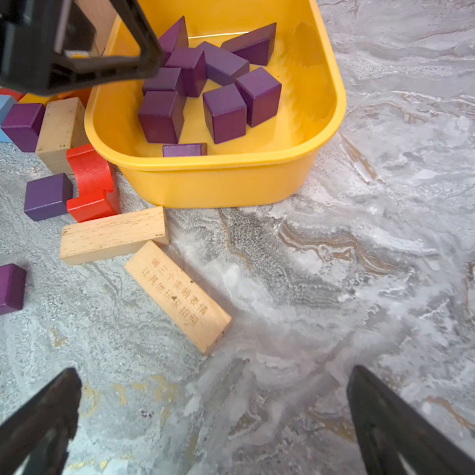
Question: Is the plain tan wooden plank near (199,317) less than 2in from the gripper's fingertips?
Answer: no

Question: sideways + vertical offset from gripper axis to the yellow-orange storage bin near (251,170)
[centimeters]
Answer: 2.3cm to the right, 4.4cm up

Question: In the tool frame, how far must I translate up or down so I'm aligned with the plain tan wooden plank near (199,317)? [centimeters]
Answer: 2.8cm down

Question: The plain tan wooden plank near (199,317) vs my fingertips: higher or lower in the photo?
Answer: higher

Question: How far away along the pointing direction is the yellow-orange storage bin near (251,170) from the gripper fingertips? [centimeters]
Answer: 9.7cm

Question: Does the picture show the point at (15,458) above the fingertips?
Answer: no

